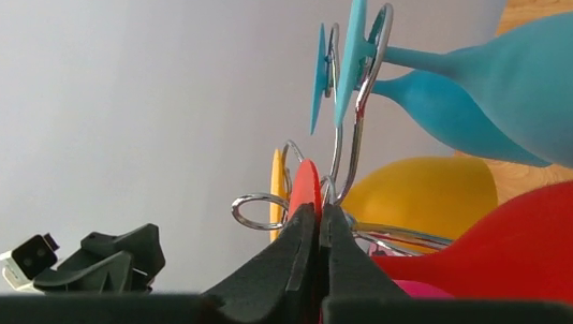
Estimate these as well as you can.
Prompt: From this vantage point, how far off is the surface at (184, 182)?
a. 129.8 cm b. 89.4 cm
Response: b

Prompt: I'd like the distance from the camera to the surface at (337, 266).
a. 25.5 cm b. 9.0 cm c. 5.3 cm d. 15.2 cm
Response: b

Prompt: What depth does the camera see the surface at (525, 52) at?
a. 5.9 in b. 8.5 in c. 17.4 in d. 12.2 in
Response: b

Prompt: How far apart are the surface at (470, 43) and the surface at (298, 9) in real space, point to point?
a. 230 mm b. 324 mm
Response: b

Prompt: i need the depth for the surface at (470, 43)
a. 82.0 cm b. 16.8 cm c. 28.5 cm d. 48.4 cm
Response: a

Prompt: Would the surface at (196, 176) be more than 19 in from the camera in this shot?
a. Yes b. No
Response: a

